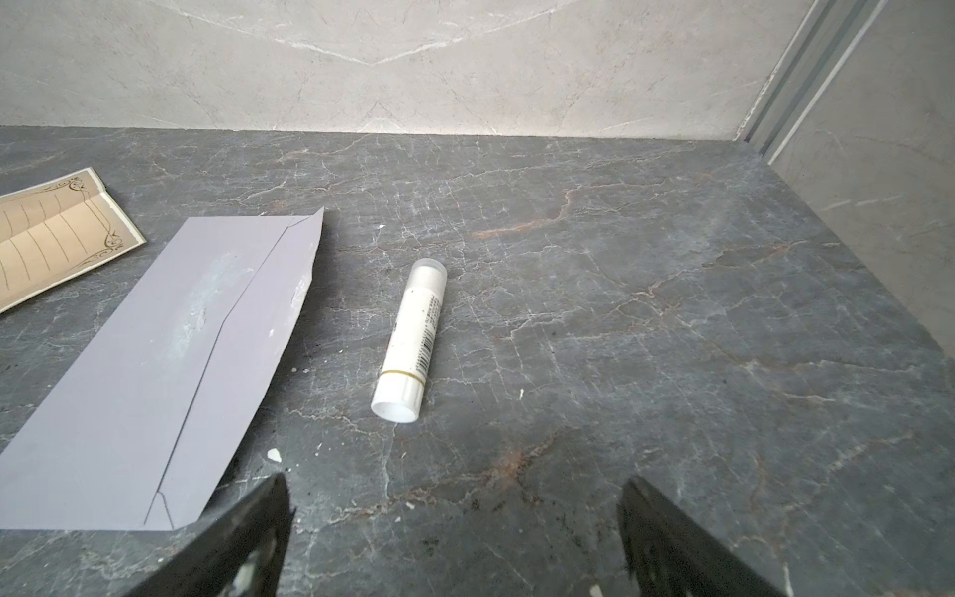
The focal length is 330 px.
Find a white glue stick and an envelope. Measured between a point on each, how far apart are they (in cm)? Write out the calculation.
White glue stick: at (399, 390), depth ≈ 16.9 cm
Envelope: at (117, 458), depth ≈ 17.3 cm
Difference in the image plane ≈ 15.1 cm
Depth difference = 17.3 - 16.9 = 0.4 cm
Distance = √(difference in the image plane² + depth difference²) = √(15.1² + 0.4²) = 15.1 cm
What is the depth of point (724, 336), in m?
0.214
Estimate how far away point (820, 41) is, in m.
0.322
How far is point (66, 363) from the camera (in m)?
0.210
